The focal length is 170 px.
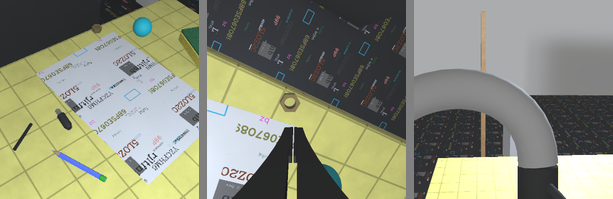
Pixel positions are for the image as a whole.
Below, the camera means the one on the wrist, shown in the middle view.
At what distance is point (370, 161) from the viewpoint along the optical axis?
0.763 feet

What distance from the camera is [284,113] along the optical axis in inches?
7.70

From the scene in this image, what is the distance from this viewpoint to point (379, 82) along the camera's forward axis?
35.73 inches

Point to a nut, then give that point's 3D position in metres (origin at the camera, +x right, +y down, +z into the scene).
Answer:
(291,107), at (-0.017, 0.009, 0.189)

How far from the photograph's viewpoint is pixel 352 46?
0.834 meters

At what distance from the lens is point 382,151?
23.2 cm

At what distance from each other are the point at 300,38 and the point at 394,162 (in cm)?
67.0

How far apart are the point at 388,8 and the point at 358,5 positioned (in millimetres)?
111

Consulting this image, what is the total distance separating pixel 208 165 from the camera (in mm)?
195

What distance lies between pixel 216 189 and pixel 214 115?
95 mm

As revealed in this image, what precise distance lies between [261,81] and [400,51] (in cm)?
90.4

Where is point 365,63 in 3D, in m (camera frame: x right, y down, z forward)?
(0.292, -0.181, 0.868)

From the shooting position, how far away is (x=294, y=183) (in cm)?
22.1

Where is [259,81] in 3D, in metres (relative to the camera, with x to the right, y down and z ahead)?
(-0.051, -0.019, 0.182)

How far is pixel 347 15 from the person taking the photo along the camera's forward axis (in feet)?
2.396
